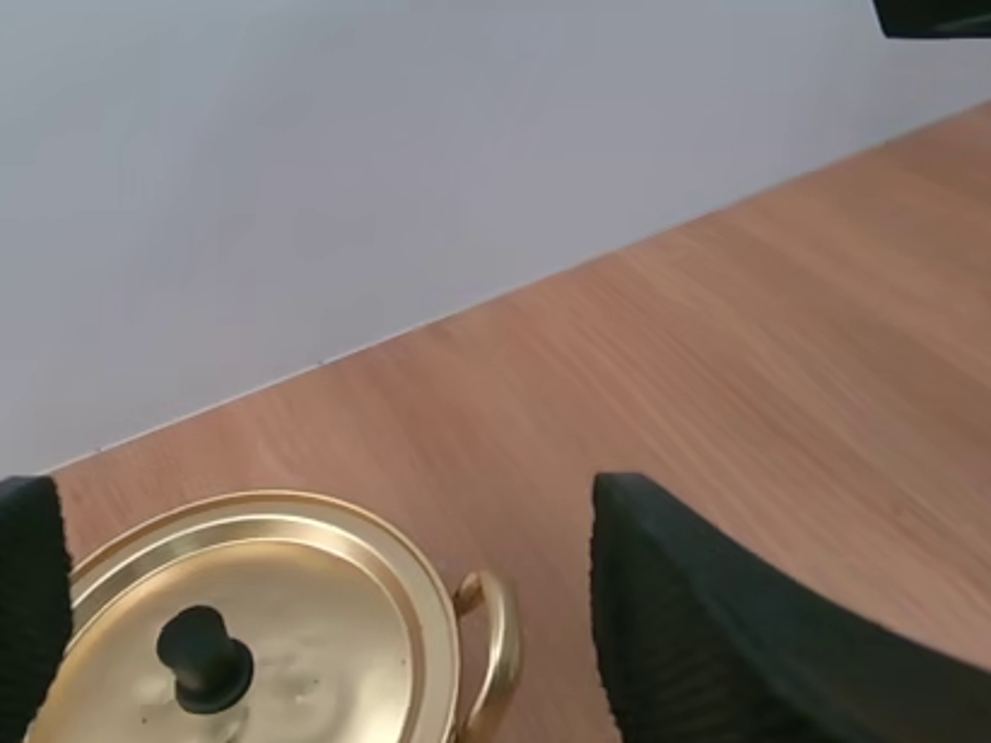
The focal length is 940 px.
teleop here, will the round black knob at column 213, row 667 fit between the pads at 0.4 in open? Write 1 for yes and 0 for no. 0
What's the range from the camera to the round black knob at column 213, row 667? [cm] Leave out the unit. 29.9
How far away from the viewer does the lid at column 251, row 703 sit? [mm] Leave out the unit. 303
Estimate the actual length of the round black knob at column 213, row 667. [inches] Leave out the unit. 1.3
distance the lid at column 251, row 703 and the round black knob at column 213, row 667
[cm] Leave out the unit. 1.8
